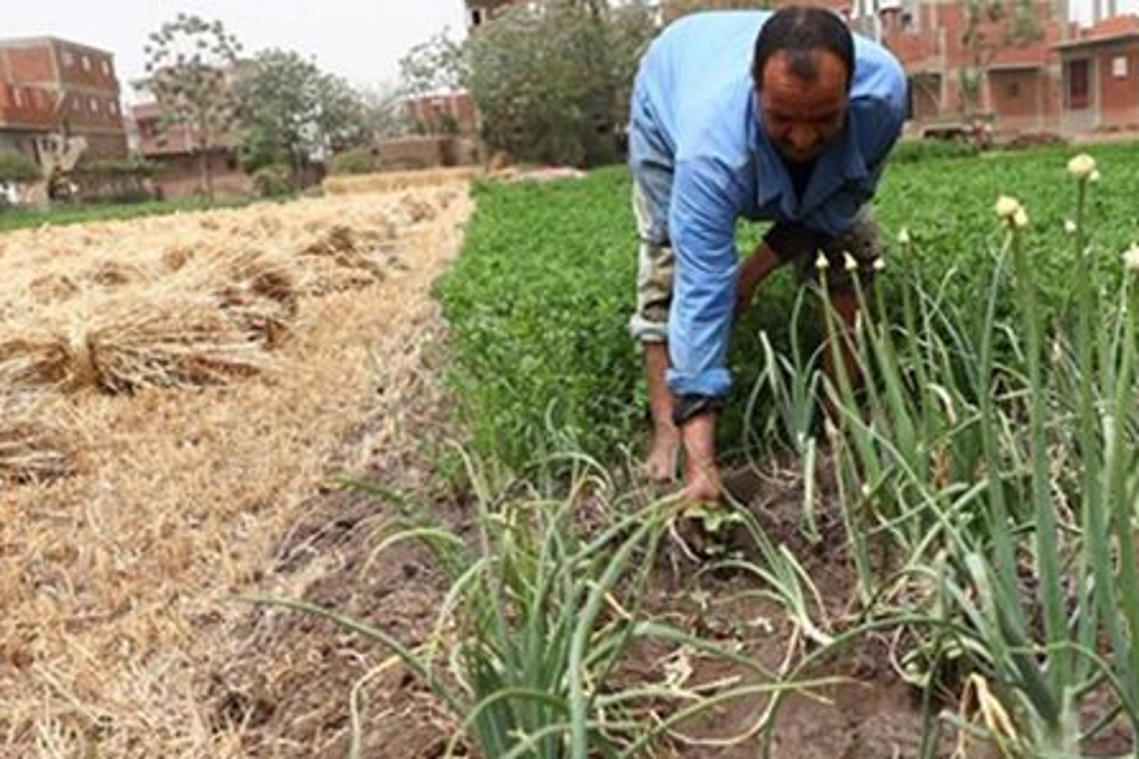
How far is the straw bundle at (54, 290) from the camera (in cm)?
649.2
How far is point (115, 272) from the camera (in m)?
6.988
